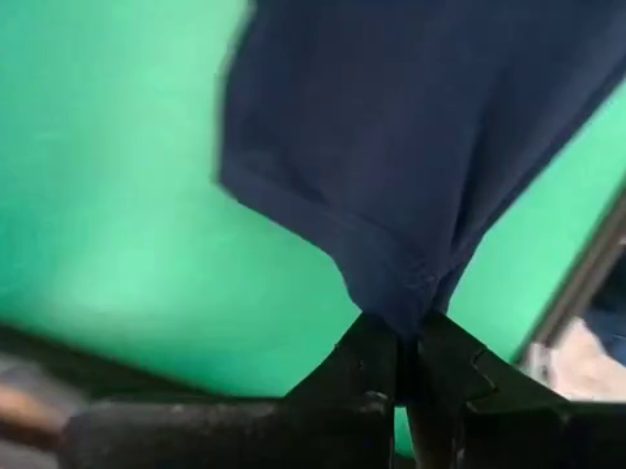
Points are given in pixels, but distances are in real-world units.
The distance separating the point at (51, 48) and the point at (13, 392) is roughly 16.7 cm.
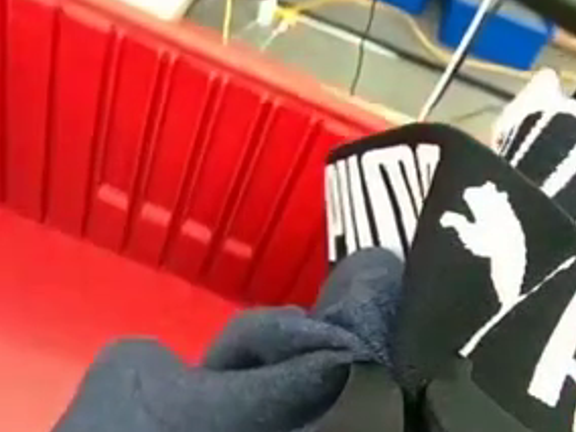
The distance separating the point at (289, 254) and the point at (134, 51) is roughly 17.0 cm.
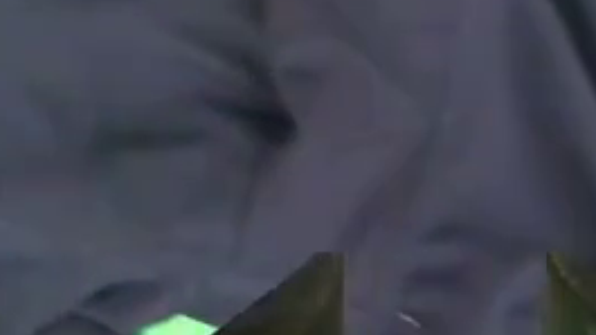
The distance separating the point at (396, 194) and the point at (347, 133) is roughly 1.9 cm.
